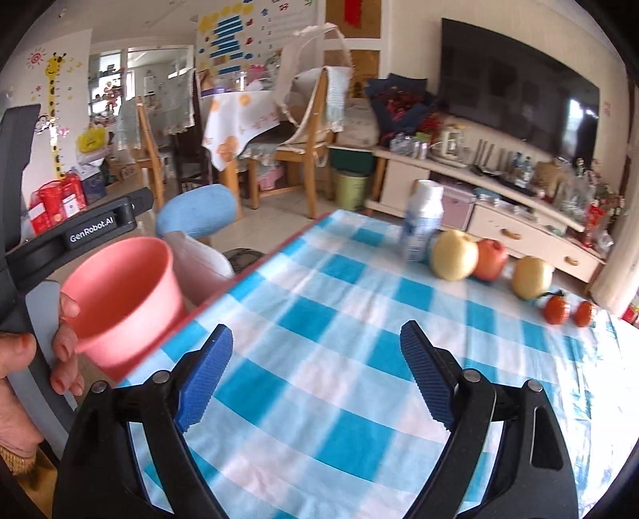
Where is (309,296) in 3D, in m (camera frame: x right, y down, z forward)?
(-0.008, 0.047, 0.320)

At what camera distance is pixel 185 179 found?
147.5 centimetres

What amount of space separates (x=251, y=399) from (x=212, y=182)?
1.432 meters

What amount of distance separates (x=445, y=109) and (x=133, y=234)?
2.215m

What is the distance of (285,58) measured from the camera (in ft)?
3.126

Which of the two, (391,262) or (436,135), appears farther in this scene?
(436,135)

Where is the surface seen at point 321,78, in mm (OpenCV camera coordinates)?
(30, -915, 981)

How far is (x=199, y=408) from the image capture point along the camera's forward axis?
0.071 meters

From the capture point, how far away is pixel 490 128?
3.560 feet

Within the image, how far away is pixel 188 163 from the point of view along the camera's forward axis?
1.331 m

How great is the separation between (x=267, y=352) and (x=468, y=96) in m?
1.661

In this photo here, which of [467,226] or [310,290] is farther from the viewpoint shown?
[467,226]

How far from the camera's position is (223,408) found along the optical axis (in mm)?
187

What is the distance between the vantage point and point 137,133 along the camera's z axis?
112.4 centimetres

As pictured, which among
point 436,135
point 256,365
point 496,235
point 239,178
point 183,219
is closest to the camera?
point 256,365

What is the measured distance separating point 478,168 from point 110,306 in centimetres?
177.2

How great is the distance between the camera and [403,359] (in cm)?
24.3

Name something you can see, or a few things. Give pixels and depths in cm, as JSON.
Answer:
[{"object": "yellow fruit", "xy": [453, 256], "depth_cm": 32.8}, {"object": "bin", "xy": [132, 296], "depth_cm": 33.7}, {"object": "red fruit", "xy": [489, 260], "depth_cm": 33.1}, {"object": "white bottle", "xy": [423, 224], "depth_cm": 35.0}, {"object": "table", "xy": [320, 359], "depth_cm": 24.3}]
